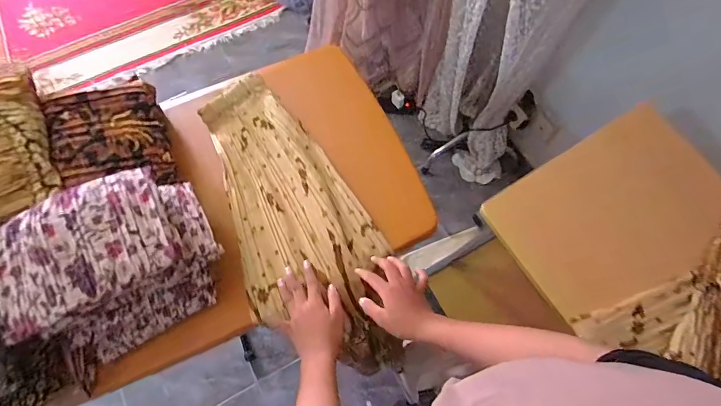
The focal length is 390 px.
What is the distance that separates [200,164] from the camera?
2.605 feet

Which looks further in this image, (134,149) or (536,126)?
(536,126)

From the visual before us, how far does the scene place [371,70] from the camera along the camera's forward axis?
58.61 inches

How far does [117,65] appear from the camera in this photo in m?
1.682

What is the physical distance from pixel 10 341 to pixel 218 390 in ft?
2.981

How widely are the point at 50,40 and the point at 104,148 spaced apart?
1.721 meters

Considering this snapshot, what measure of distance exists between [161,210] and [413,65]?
1.090 metres

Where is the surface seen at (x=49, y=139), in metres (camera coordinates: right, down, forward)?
(-0.500, -0.102, 0.623)

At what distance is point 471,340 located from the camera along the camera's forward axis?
19.44 inches

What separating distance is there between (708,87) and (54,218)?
3.443 feet

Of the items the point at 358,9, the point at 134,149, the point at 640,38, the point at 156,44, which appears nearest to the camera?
the point at 134,149

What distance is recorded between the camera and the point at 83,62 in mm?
1710

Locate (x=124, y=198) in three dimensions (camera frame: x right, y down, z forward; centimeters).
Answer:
(-31.9, -0.6, 52.6)

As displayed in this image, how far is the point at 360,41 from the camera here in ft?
4.374

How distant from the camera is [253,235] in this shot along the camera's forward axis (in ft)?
2.182

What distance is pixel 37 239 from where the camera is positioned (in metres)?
0.510

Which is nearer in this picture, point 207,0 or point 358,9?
point 358,9

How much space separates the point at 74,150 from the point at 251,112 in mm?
295

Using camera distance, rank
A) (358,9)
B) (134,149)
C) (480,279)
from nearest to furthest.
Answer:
(134,149) → (358,9) → (480,279)

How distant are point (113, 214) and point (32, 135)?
232 millimetres

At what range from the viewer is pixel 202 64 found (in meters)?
1.676

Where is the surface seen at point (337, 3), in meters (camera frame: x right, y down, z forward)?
(-0.081, -0.705, 1.368)

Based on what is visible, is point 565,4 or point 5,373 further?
point 565,4
